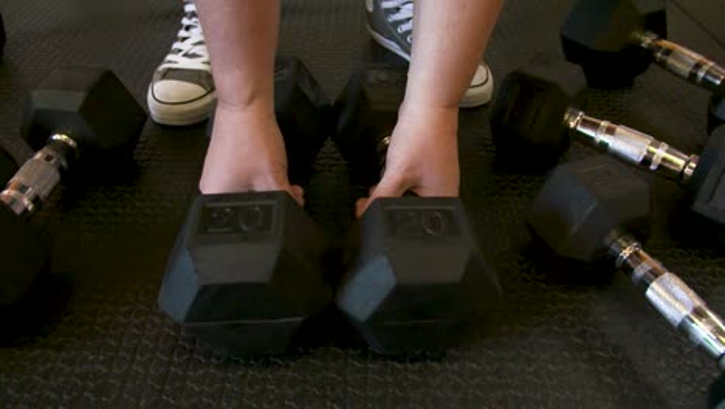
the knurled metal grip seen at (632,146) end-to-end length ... 13.0 centimetres
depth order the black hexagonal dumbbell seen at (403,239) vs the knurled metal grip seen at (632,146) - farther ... The knurled metal grip
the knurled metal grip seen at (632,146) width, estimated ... 2.9 centimetres
